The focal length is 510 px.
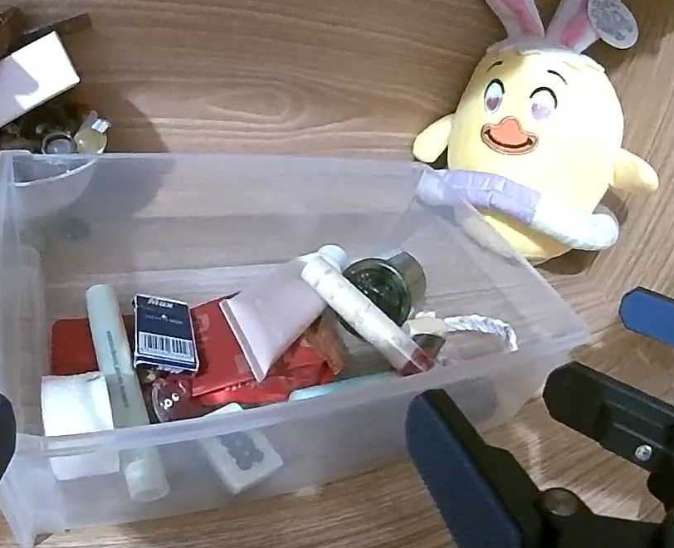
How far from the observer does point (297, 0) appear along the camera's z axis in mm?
337

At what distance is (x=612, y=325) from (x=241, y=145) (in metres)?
0.353

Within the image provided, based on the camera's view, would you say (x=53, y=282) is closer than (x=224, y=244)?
Yes

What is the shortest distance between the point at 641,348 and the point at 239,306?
36.9cm

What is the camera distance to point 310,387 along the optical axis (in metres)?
0.227

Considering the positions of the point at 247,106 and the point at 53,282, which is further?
the point at 247,106

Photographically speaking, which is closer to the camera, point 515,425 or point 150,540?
point 150,540

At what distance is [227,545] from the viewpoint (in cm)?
17.7

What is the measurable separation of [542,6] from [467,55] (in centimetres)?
10.3

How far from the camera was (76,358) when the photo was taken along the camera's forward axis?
20.9 centimetres

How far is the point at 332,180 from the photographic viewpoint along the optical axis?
30.4cm

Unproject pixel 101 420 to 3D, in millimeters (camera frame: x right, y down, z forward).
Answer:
(-79, 52, 158)

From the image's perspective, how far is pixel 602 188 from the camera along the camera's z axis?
35.9 centimetres

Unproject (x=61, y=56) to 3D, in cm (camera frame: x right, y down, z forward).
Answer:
(-14.4, -11.9, 22.8)

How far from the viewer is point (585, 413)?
0.444 ft

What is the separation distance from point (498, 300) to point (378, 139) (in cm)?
21.8

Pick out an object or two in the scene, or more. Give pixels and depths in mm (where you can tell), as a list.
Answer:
- clear plastic bin (486, 250)
- pale green tube (117, 366)
- small white open box (13, 88): 220 mm
- black barcode box (167, 341): 214 mm

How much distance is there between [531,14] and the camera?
0.372 metres
